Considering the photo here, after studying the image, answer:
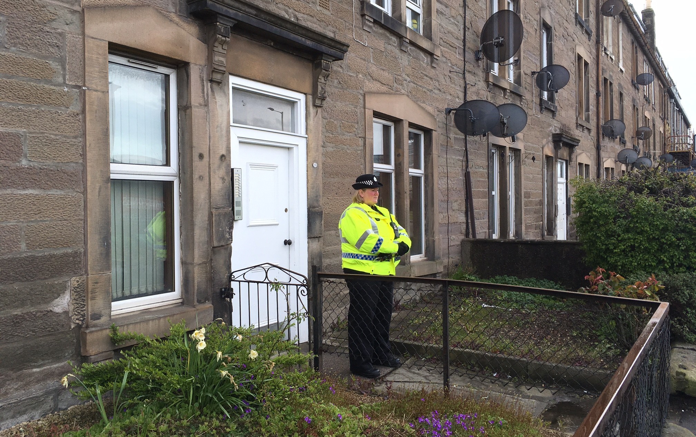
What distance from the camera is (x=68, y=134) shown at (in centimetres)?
375

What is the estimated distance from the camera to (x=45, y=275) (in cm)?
362

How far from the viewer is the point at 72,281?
3.77m

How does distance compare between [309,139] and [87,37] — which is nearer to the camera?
[87,37]

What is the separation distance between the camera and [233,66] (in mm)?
5004

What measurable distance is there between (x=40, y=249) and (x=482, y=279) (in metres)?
6.98

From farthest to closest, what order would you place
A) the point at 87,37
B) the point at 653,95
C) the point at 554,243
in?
1. the point at 653,95
2. the point at 554,243
3. the point at 87,37

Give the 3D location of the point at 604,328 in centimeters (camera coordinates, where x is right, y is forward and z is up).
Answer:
(258, 557, -110)

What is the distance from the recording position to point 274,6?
5.50m

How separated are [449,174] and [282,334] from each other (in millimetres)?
5865

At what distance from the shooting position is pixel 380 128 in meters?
7.65

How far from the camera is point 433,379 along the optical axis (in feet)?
15.9

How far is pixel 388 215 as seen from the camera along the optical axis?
16.7 feet

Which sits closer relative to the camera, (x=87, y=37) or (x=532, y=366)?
(x=87, y=37)

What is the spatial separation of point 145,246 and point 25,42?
1709mm

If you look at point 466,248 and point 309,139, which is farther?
point 466,248

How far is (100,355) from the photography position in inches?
152

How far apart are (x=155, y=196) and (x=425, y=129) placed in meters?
4.91

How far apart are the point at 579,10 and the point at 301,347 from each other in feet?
49.3

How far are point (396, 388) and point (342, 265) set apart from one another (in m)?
1.52

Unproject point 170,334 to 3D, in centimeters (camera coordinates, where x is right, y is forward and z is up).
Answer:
(-128, 399, -83)

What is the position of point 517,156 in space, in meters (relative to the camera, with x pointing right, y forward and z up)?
(3.61, 11.79, 1.31)

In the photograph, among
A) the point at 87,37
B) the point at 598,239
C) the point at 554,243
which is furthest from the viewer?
the point at 554,243
